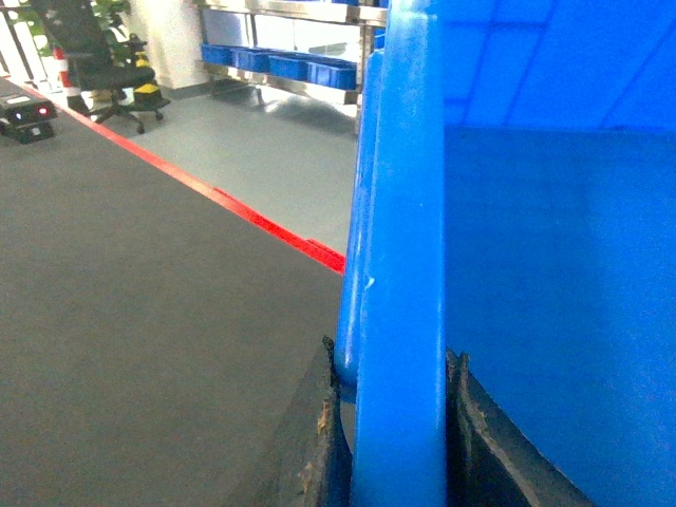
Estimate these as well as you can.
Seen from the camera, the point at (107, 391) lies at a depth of 429 millimeters.
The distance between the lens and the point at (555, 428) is 213 millimeters.
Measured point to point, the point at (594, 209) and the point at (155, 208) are 699 millimeters apart.
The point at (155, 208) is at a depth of 754 millimeters.
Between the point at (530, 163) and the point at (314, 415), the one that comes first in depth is the point at (314, 415).
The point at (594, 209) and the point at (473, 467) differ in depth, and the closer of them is the point at (473, 467).
